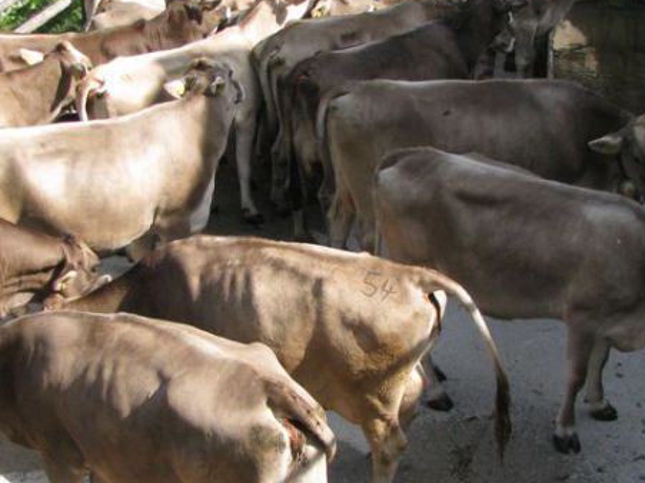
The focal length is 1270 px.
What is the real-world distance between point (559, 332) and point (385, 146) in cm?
212

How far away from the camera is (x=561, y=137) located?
10901 mm

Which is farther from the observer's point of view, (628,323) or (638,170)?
(638,170)

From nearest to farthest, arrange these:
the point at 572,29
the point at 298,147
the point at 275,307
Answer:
the point at 275,307, the point at 298,147, the point at 572,29

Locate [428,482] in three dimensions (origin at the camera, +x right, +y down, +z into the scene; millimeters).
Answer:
(717, 1633, 8617)

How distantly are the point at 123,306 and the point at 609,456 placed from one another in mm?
3512

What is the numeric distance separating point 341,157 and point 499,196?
86.8 inches

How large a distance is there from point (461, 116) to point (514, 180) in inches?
71.5

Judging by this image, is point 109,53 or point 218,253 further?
point 109,53

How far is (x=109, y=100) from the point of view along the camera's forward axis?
38.8 feet

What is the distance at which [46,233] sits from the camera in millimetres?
9747

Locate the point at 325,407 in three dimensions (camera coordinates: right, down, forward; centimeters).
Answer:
(2, 106, 814)

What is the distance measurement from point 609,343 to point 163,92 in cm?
513

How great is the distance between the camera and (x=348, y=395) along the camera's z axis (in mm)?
7913

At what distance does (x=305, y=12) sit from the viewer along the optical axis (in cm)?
1372

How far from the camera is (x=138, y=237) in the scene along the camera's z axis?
34.7ft

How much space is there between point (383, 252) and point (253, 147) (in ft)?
11.2

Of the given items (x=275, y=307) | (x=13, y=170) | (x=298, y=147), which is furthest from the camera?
(x=298, y=147)

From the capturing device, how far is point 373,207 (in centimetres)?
1018

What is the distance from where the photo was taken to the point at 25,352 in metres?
7.26

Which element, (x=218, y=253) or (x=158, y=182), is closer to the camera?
(x=218, y=253)

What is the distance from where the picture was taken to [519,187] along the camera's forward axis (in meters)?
9.07

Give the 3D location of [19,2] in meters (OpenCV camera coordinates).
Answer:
(-4.17, -3.29, 17.60)
